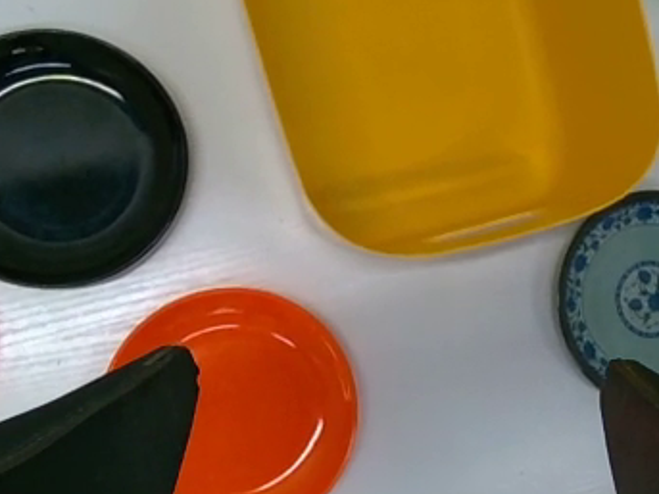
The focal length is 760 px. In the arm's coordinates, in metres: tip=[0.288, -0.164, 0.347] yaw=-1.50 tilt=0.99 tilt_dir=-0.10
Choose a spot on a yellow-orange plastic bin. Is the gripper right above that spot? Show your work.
Yellow-orange plastic bin: at (425, 6)
Spot straight below the gripper: (282, 354)
Offset right in the image ~ 0.087 m
Offset up in the image ~ 0.231 m
Image right, in the arm's axes = (cos(yaw), sin(yaw)) = (cos(-1.50), sin(-1.50)) = (0.071, -0.997)
Image up, in the arm's axes = (-sin(yaw), cos(yaw)) = (0.997, 0.071)
Move = offset right * image right + offset up * image up = 0.087 * (0.071, -0.997) + 0.231 * (0.997, 0.071) = (0.236, -0.070) m
Goal = tip + move = (0.288, -0.164) + (0.236, -0.070) = (0.524, -0.234) m
Distance to move = sqrt(0.236**2 + (-0.070)**2) = 0.246 m
Lined up (within 0.02 m)? 0.246 >= 0.02, so no
